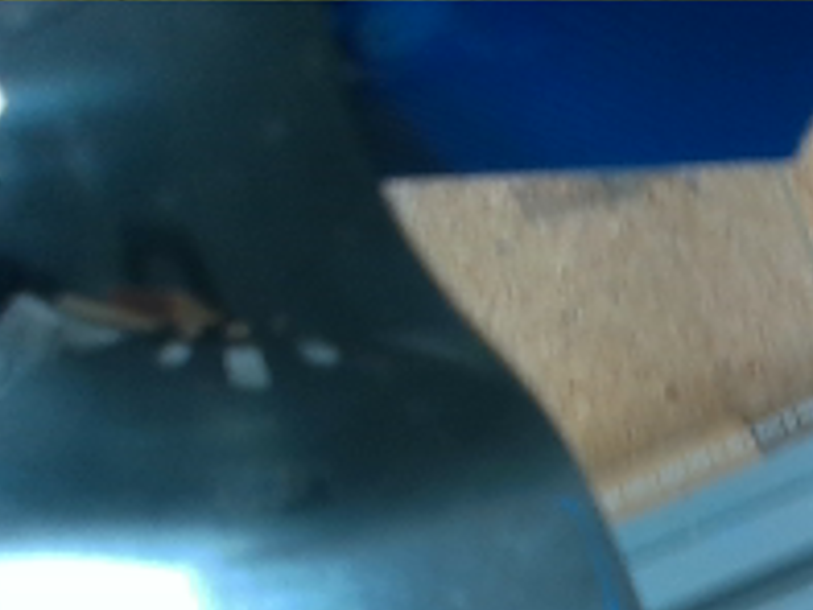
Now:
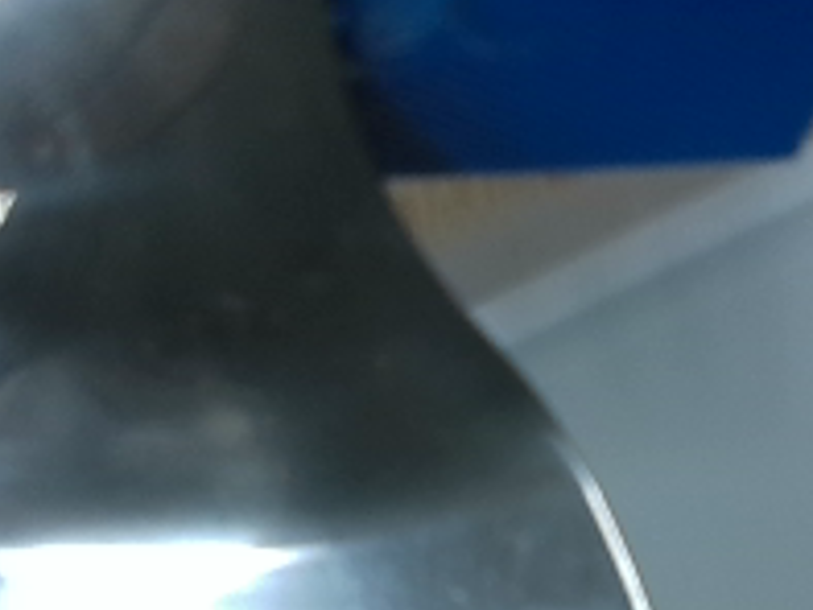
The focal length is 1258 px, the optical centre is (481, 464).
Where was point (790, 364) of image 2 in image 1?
out of view
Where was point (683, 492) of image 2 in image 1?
out of view
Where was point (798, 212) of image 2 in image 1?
out of view
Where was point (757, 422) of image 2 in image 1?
out of view
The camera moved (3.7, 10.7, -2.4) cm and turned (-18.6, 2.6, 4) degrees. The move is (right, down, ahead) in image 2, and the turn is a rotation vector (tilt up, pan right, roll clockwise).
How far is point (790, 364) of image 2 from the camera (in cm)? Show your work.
Same point in image 1: out of view, so can't triangulate
Depth ~ 20.3 cm
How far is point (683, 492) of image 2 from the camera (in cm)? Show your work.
Same point in image 1: out of view, so can't triangulate
Depth ~ 21.9 cm
